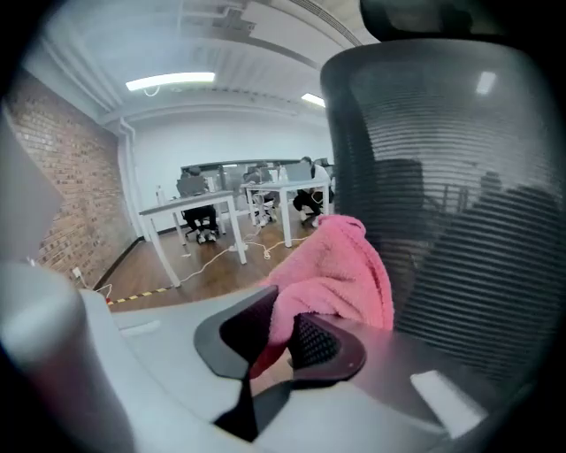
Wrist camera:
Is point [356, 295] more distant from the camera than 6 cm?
yes
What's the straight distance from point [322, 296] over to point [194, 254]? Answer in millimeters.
about 1958 mm
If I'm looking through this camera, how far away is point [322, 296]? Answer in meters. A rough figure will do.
about 0.09 m
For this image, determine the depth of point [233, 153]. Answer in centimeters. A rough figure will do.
about 277 cm
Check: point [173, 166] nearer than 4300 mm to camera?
yes
